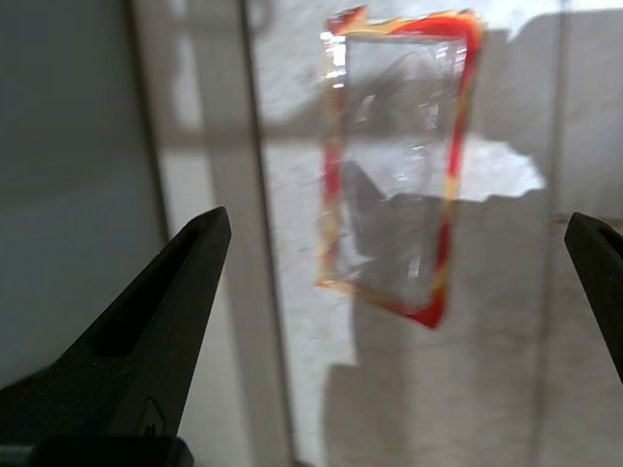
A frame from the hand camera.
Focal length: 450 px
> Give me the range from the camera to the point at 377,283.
8.4 inches
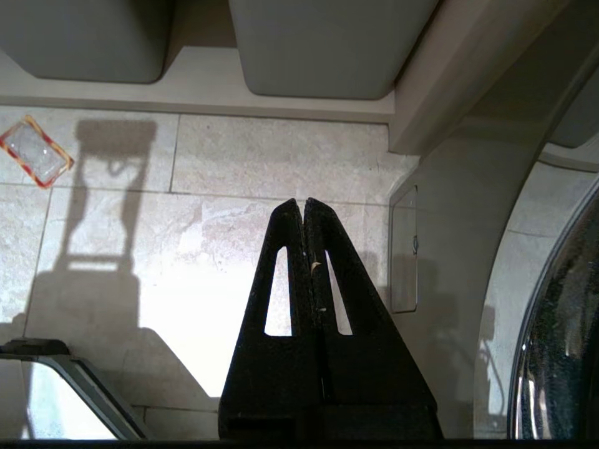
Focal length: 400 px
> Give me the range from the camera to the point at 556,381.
9.9 inches
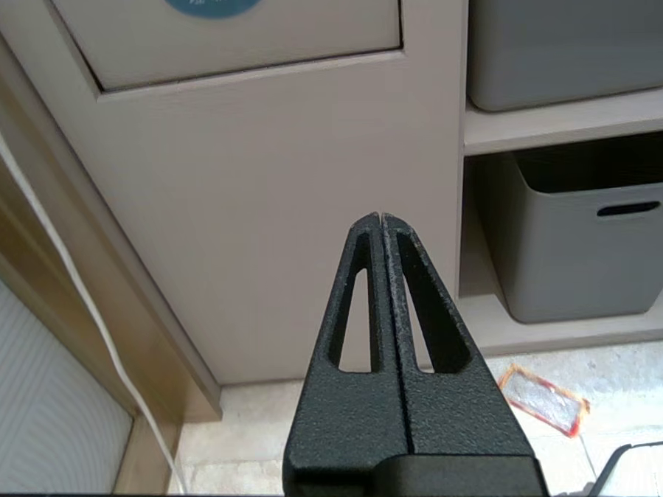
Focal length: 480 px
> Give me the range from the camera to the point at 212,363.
30.6 inches
